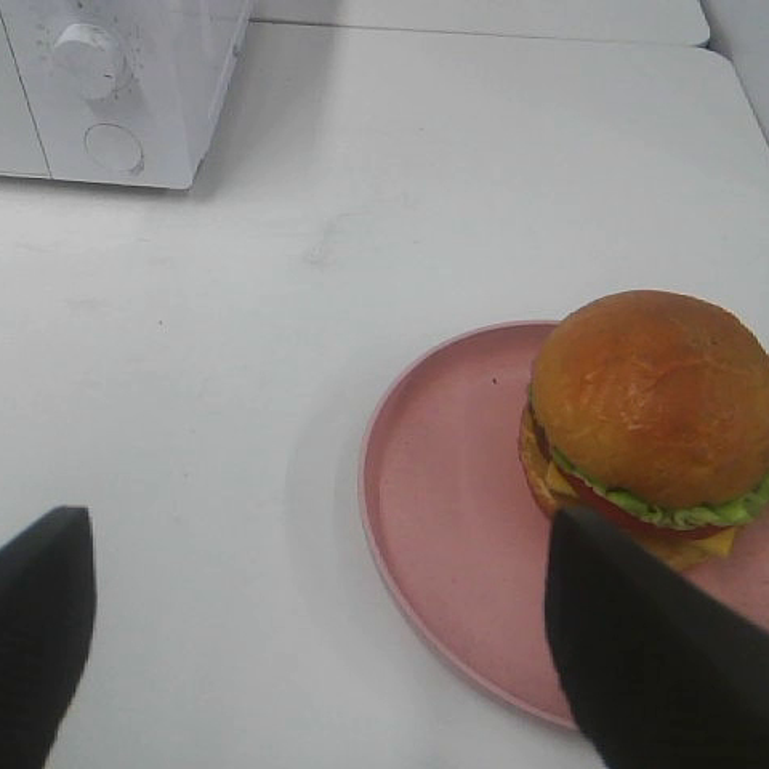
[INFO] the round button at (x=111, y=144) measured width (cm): 3.4
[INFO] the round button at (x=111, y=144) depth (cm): 49.5
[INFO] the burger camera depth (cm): 30.5
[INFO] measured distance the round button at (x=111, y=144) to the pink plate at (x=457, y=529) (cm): 31.1
